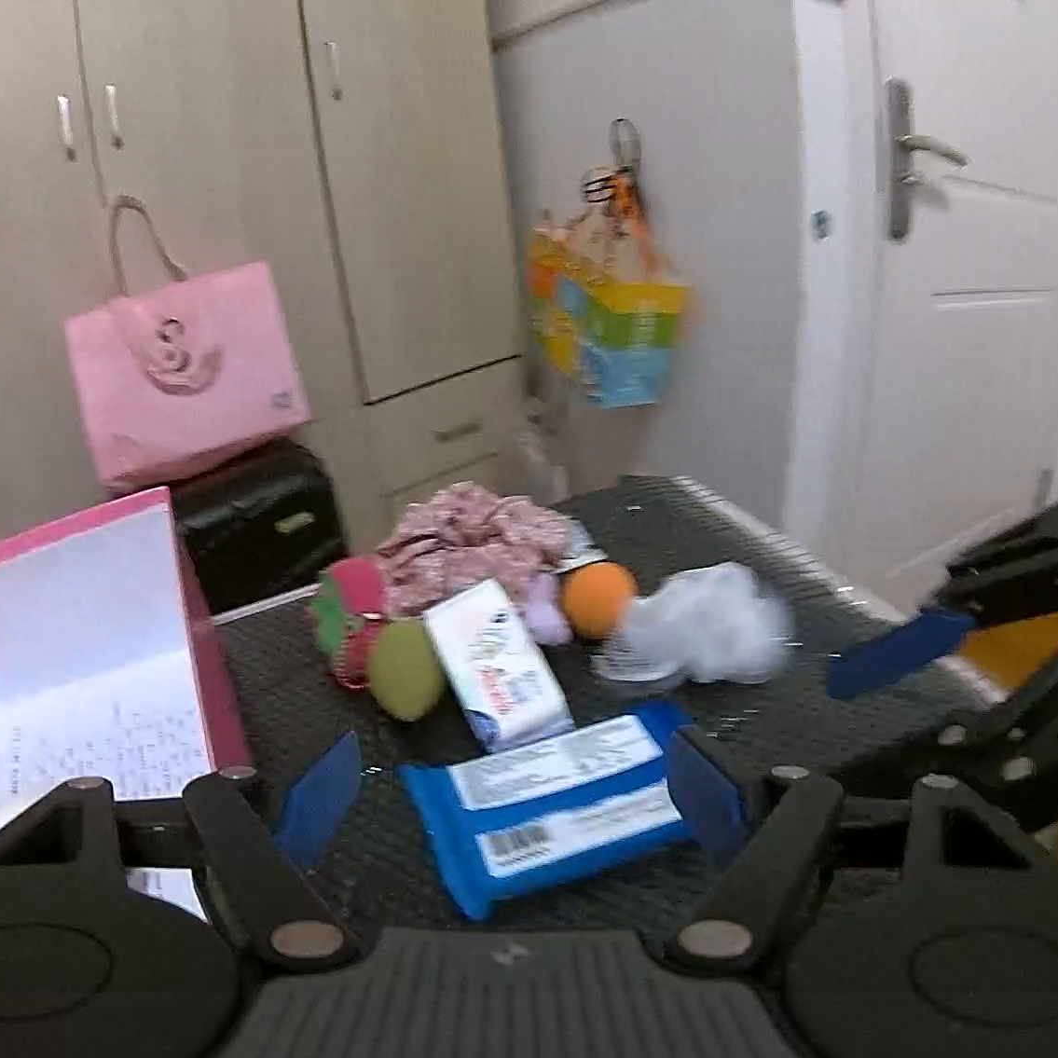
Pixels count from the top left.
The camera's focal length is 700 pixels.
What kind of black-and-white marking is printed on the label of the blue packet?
It has a barcode printed on it.
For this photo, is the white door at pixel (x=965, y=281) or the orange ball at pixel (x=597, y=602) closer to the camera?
orange ball
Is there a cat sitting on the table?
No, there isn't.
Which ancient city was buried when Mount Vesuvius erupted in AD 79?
Pompeii
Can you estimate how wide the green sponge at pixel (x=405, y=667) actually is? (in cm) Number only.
3.7
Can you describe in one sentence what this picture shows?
A gripper reaches over a dark tabletop holding a blue packet, a white pack, an orange ball and other small items, with cupboards, hanging bags and a white door behind.
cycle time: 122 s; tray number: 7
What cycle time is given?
The cycle time is 122 seconds.
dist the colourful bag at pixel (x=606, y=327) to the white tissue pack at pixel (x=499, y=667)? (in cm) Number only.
69.7
